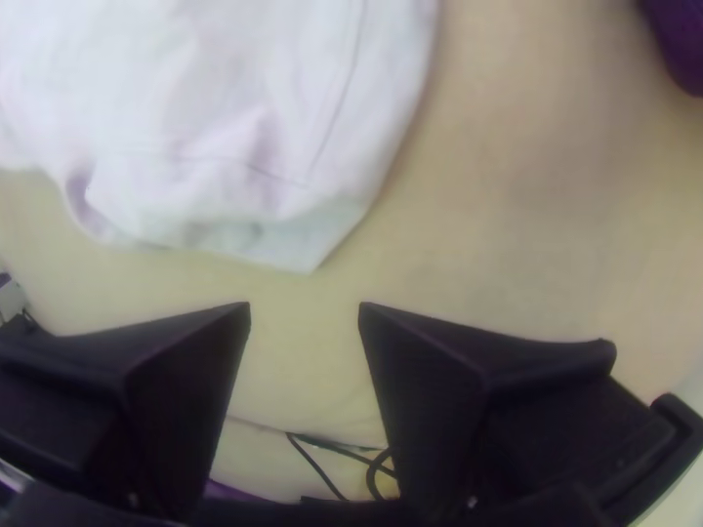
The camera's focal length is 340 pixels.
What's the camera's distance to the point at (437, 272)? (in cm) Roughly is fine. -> That's 19 cm.
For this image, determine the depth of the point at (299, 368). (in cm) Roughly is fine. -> 26 cm, roughly.
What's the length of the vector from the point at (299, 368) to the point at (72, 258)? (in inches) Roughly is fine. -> ~10 in
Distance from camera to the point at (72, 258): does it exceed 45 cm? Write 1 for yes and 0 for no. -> 0
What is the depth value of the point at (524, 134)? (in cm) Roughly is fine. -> Estimated at 14 cm.
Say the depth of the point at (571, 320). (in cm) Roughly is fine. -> Close to 19 cm.
